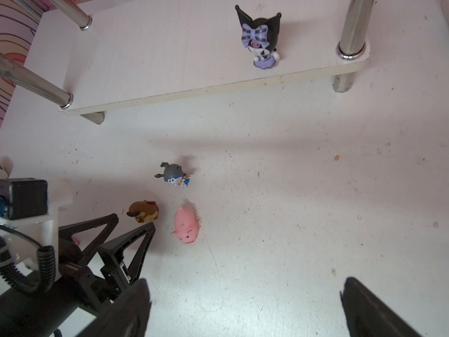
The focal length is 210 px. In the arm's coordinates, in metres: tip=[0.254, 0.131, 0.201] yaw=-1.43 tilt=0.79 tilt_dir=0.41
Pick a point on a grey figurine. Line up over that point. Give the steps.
Grey figurine: pixel (174, 176)
Where the gripper would land: (282, 257)
Gap right in the image ~ -0.152 m
Gap up in the image ~ 0.104 m
Image right, in the arm's axes = (cos(yaw), sin(yaw)) = (cos(-1.43), sin(-1.43)) = (0.140, -0.990)
Image up, in the arm's axes = (-sin(yaw), cos(yaw)) = (0.990, 0.140)
Move = gap right * image right + gap up * image up = -0.152 * (0.140, -0.990) + 0.104 * (0.990, 0.140) = (0.082, 0.165) m
New position = tip + move = (0.254, 0.131) + (0.082, 0.165) = (0.336, 0.296) m
Length of the move = sqrt(0.082**2 + 0.165**2) = 0.184 m
Lined up to begin with (within 0.02 m)? 0.184 >= 0.02, so no
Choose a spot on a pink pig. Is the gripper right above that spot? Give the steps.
Pink pig: pixel (184, 220)
Where the gripper would land: (282, 257)
Gap right in the image ~ -0.137 m
Gap up in the image ~ 0.044 m
Image right, in the arm's axes = (cos(yaw), sin(yaw)) = (cos(-1.43), sin(-1.43)) = (0.140, -0.990)
Image up, in the arm's axes = (-sin(yaw), cos(yaw)) = (0.990, 0.140)
Move = gap right * image right + gap up * image up = -0.137 * (0.140, -0.990) + 0.044 * (0.990, 0.140) = (0.024, 0.142) m
New position = tip + move = (0.254, 0.131) + (0.024, 0.142) = (0.278, 0.273) m
Length of the move = sqrt(0.024**2 + 0.142**2) = 0.144 m
Lined up (within 0.02 m)? 0.144 >= 0.02, so no
